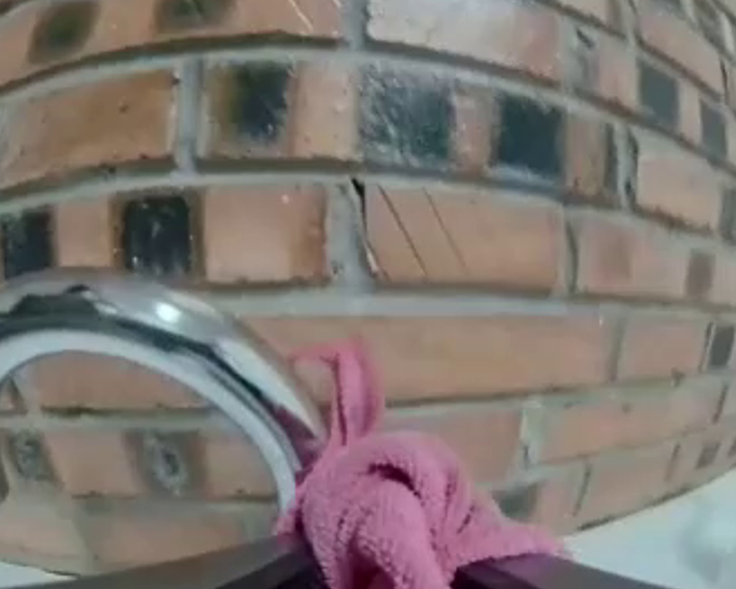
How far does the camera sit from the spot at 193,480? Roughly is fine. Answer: roughly 16 cm
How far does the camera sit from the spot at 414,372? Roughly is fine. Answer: roughly 17 cm
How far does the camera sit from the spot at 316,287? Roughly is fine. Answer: roughly 16 cm
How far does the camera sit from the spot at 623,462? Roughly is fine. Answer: roughly 21 cm
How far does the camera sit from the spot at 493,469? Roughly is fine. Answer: roughly 19 cm
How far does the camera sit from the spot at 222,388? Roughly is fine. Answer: roughly 8 cm
